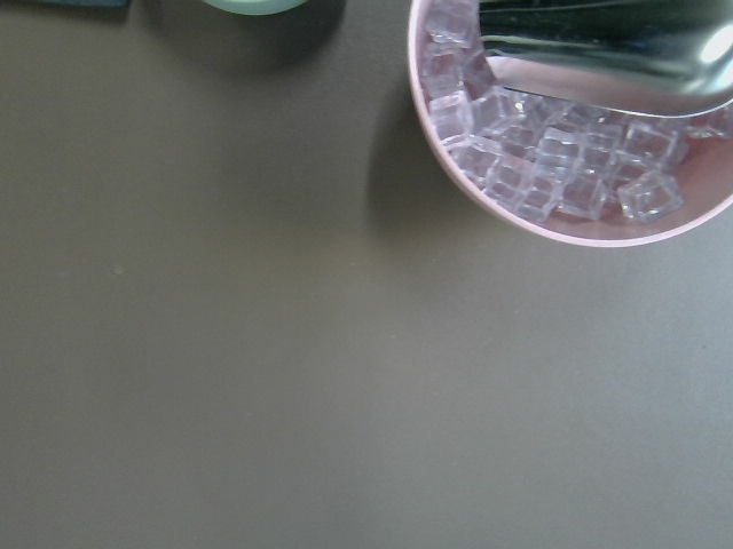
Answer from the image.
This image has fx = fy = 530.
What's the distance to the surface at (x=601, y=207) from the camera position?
Roughly 30 cm from the viewpoint.
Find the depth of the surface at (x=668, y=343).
About 35 cm from the camera.
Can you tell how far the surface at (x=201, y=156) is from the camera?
35 cm.
